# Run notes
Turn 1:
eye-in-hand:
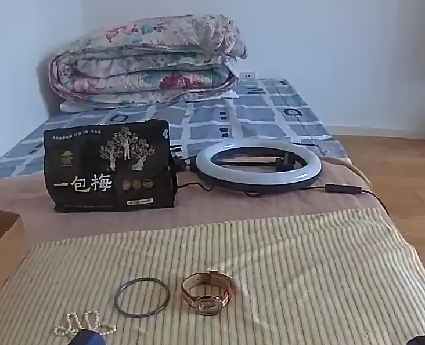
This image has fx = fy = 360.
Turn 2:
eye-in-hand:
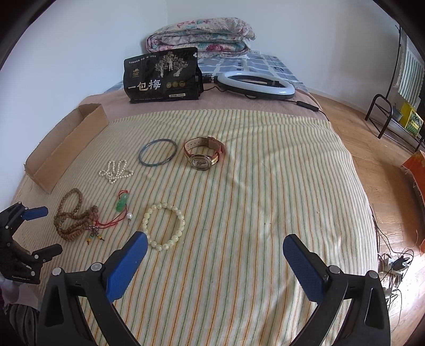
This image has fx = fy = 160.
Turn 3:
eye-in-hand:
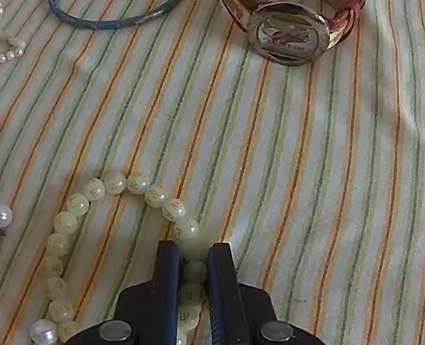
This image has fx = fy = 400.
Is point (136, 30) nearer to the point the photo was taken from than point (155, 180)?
no
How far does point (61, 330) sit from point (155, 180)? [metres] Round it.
0.06
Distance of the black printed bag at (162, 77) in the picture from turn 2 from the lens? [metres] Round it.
0.36
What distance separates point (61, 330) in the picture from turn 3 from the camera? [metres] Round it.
0.11
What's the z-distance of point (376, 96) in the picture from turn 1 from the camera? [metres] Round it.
1.77
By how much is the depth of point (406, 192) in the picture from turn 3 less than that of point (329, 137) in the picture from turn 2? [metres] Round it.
0.15
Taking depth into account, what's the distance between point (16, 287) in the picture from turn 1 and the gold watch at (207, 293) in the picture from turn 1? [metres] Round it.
0.28
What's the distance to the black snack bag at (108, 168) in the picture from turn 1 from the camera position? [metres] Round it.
0.60
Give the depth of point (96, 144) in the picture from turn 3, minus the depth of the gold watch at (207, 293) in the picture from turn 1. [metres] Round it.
-0.28
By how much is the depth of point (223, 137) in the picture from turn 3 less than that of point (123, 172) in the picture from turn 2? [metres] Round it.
0.10
